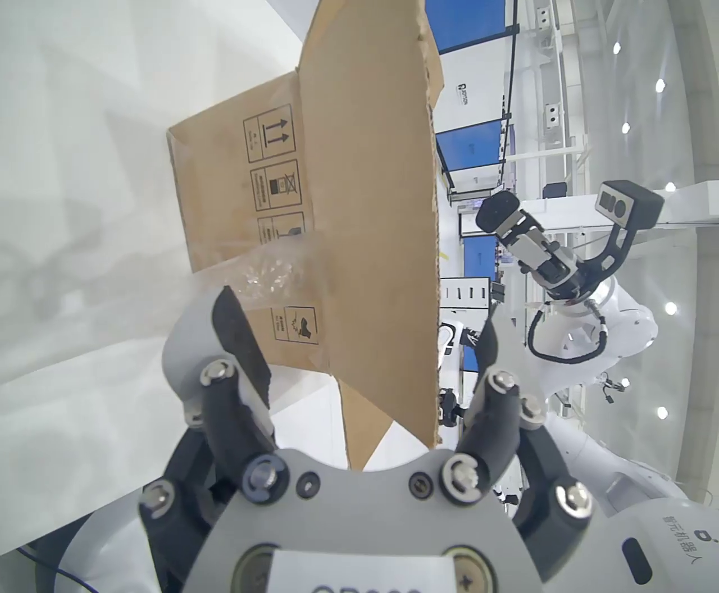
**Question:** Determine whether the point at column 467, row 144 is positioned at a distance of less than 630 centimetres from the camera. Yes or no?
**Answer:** Yes

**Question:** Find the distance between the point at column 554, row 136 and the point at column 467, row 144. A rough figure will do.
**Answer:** Looks like 263 centimetres.

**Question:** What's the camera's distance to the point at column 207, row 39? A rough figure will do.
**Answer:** It's 28 centimetres away.

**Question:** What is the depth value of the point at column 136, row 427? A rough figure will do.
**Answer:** It's 23 centimetres away.

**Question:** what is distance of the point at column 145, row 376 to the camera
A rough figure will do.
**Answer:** Around 24 centimetres.

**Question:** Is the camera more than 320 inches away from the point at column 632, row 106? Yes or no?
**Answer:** No

